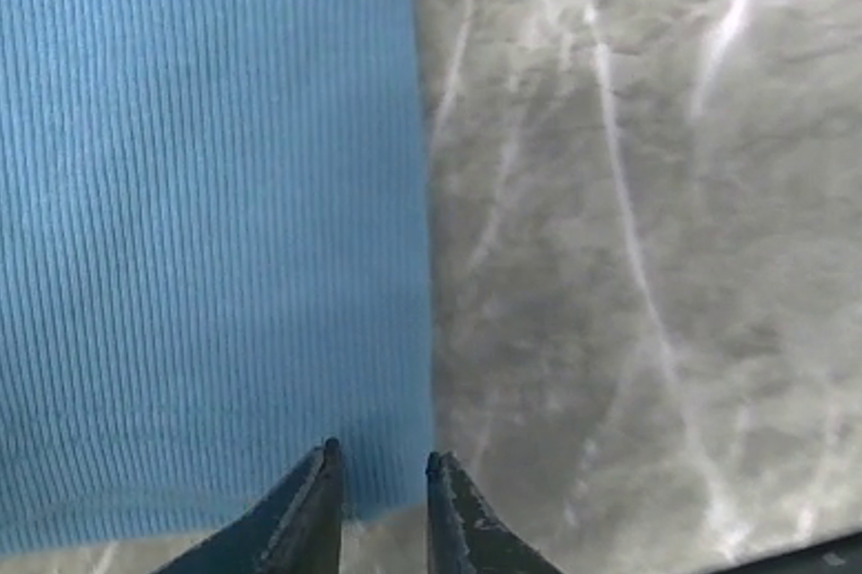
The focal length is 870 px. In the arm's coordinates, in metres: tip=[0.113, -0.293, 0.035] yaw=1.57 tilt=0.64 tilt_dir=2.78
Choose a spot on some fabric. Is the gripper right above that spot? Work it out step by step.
Fabric: pixel (69, 151)
Spot straight below the gripper: (360, 426)
Offset right in the image ≈ -0.049 m
Offset up in the image ≈ 0.052 m
Image right, in the arm's axes = (cos(yaw), sin(yaw)) = (cos(1.57), sin(1.57)) = (0.001, 1.000)
Image up, in the arm's axes = (-sin(yaw), cos(yaw)) = (-1.000, 0.001)
Move = offset right · image right + offset up · image up = -0.049 · (0.001, 1.000) + 0.052 · (-1.000, 0.001) = (-0.052, -0.049) m
Target = tip + move = (0.113, -0.293) + (-0.052, -0.049) = (0.061, -0.342) m
Distance to move = √((-0.052)² + (-0.049)²) = 0.071 m
Lined up (within 0.02 m)? 0.071 ≥ 0.02, so no
